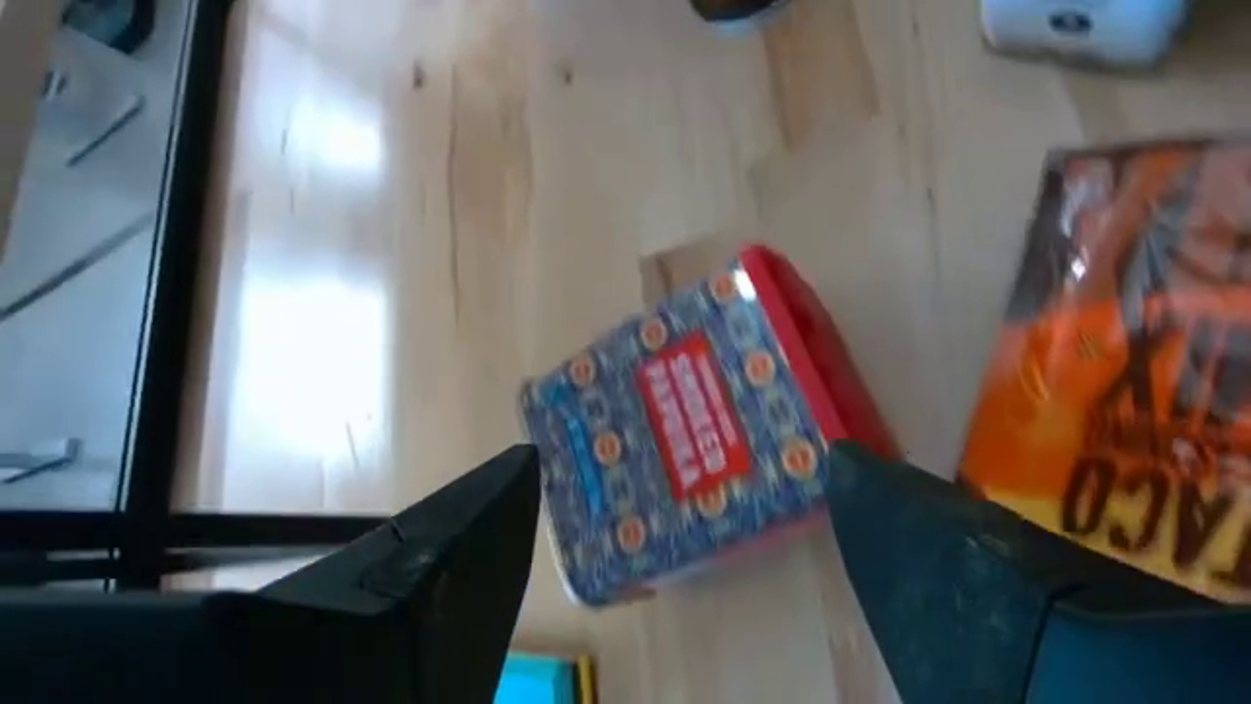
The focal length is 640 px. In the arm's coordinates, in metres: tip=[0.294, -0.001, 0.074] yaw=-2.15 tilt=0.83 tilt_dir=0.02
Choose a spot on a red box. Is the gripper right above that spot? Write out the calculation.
Red box: pixel (683, 423)
Spot straight below the gripper: (758, 484)
Error right in the picture: about -0.017 m
Error up in the picture: about 0.015 m
Picture right, in the arm's axes = (cos(yaw), sin(yaw)) = (cos(-2.15), sin(-2.15)) = (-0.547, -0.837)
Picture up, in the arm's axes = (-sin(yaw), cos(yaw)) = (0.837, -0.547)
Move = error right * picture right + error up * picture up = -0.017 * (-0.547, -0.837) + 0.015 * (0.837, -0.547) = (0.022, 0.006) m
Goal = tip + move = (0.294, -0.001) + (0.022, 0.006) = (0.316, 0.005) m
Distance to move = sqrt(0.022^2 + 0.006^2) = 0.023 m
Lined up (within 0.02 m)? 0.023 >= 0.02, so no
